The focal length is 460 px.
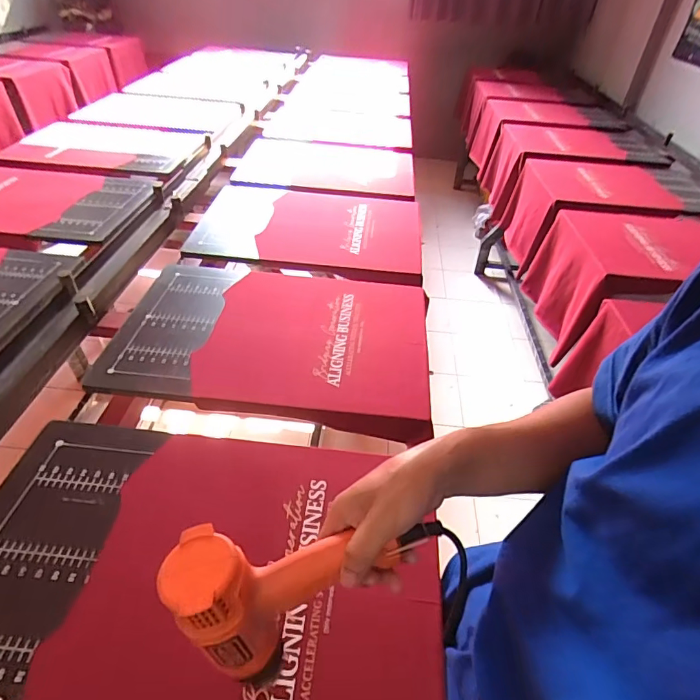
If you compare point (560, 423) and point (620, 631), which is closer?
point (620, 631)

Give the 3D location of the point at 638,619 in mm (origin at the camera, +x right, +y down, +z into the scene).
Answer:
(169, 158, 270)

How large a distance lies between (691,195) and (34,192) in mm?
2374

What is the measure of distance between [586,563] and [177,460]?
559 mm

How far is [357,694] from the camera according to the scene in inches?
19.25

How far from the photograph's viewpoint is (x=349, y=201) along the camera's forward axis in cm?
147.8

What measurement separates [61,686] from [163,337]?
585 mm

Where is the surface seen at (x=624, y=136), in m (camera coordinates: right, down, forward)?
(1.361, -1.060, 2.285)

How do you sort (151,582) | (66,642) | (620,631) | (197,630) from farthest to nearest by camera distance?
(151,582) → (66,642) → (197,630) → (620,631)

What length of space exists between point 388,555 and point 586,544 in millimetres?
146

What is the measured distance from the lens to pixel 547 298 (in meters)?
1.580

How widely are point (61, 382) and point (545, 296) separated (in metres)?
2.088

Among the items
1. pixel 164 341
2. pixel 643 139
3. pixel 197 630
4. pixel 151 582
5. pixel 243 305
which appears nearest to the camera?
pixel 197 630

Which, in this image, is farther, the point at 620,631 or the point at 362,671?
the point at 362,671

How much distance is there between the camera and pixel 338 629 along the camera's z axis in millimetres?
525

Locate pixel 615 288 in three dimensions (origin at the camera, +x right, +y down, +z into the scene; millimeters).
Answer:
(696, -162, 1208)

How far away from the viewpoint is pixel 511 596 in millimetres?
373

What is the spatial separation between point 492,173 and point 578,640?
2520 millimetres

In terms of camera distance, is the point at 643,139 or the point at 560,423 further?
the point at 643,139

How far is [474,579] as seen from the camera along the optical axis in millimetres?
523

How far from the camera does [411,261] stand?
1.310 meters

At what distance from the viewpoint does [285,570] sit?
1.228ft

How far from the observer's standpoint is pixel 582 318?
1293 mm
